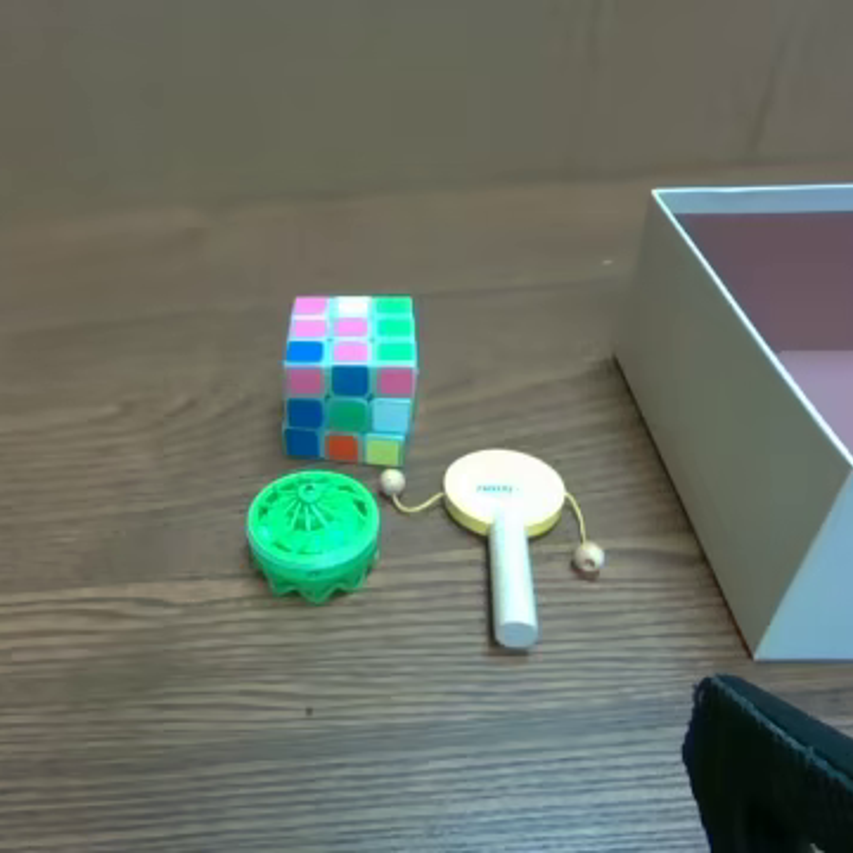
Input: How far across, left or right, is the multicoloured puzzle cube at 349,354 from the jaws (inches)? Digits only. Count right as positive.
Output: 0.5
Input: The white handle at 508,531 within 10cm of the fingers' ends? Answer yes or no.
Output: No.
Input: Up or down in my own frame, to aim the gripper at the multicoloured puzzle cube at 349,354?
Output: down
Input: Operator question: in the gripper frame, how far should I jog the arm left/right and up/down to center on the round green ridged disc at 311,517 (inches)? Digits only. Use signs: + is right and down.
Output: [-0.1, 3.6]
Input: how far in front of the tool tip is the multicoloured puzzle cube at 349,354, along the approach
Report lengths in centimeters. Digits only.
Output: 23.7
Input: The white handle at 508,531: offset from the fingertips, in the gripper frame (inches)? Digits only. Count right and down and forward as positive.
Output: [3.0, 3.9, 7.3]
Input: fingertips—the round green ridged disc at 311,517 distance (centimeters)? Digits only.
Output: 20.7
